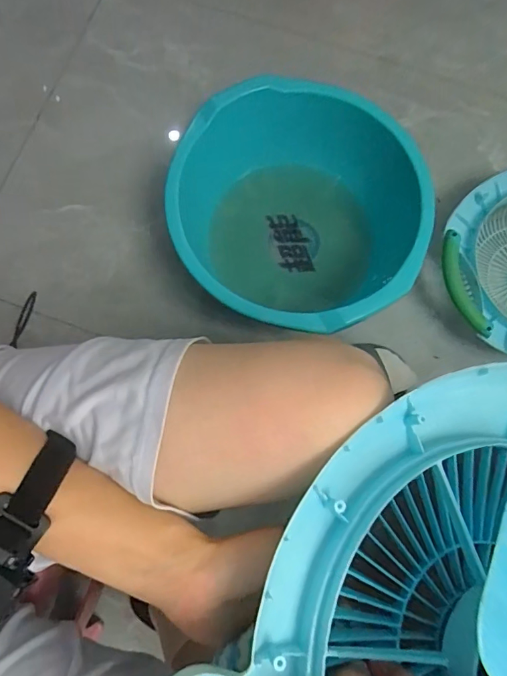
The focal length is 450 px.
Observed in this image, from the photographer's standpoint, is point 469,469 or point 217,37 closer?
point 469,469

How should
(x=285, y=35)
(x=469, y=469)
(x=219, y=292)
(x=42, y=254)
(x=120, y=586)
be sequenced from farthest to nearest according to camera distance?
(x=285, y=35) → (x=42, y=254) → (x=219, y=292) → (x=469, y=469) → (x=120, y=586)

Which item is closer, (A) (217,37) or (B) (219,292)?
(B) (219,292)

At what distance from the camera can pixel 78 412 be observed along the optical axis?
0.996 ft

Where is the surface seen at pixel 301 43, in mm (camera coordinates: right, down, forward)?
(118, -712, 1112)

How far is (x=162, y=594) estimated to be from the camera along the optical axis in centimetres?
28.3

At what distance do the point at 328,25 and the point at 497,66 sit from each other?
409 millimetres

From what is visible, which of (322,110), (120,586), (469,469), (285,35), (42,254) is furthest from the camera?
(285,35)

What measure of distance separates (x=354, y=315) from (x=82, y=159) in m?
0.66

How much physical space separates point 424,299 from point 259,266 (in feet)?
1.03

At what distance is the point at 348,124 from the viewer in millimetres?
788

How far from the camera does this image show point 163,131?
92.4cm

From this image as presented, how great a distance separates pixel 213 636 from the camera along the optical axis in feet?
0.95

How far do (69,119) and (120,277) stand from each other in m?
0.42

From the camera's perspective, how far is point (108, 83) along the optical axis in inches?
38.78

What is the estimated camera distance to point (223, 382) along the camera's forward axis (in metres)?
0.29

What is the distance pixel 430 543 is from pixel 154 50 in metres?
1.04

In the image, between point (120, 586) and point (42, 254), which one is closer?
point (120, 586)

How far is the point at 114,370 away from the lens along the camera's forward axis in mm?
316

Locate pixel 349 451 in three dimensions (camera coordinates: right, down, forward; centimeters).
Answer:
(6.0, 7.2, 27.9)

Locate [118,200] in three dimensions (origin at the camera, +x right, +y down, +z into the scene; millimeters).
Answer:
(-268, -271, 899)

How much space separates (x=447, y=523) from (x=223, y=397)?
18.8cm

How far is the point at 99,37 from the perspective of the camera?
3.191ft
